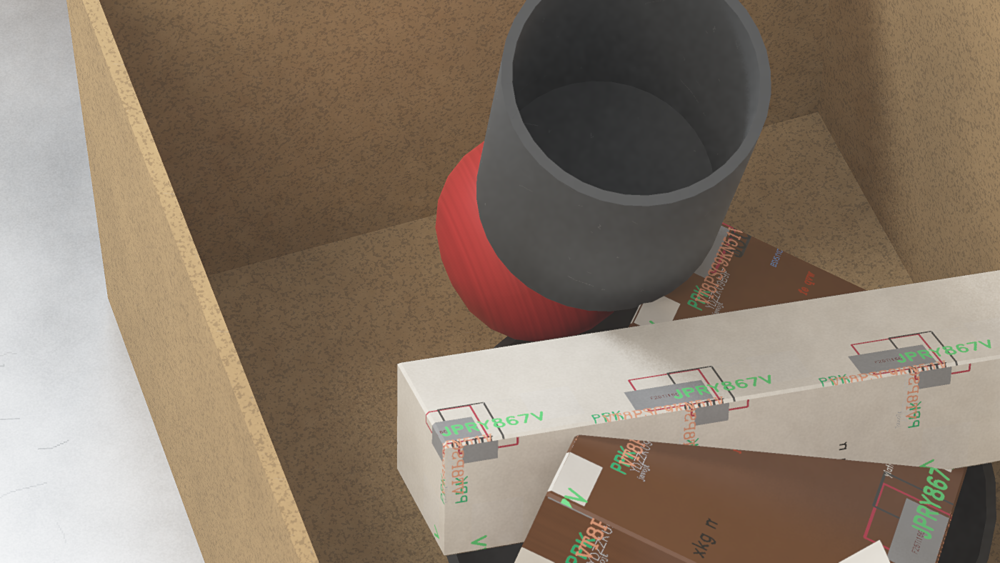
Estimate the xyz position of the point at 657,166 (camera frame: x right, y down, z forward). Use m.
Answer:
(0.046, -0.034, 1.042)

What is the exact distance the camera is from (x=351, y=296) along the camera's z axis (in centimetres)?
118.4

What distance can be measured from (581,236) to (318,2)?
0.578 feet

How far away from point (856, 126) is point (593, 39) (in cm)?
20.9

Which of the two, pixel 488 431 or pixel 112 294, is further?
pixel 112 294

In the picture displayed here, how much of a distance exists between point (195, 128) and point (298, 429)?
103 millimetres

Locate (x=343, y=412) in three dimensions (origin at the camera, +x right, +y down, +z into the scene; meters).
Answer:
(-0.051, 0.043, 1.153)

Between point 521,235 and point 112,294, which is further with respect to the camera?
point 112,294

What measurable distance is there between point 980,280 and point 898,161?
13.5 cm

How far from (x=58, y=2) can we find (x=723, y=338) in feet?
1.203

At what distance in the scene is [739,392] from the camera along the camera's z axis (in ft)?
3.228

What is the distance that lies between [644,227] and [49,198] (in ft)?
1.057

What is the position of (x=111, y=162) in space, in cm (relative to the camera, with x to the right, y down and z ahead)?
(-11.8, -3.6, 107.6)

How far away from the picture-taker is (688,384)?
0.987 meters

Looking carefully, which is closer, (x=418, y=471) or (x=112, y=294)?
(x=418, y=471)

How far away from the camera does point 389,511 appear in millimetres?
1128

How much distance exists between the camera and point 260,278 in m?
1.189

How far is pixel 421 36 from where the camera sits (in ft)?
3.734

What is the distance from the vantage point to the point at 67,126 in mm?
1238

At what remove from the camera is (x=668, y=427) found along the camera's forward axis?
3.211ft

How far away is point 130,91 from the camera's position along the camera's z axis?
1.017 meters
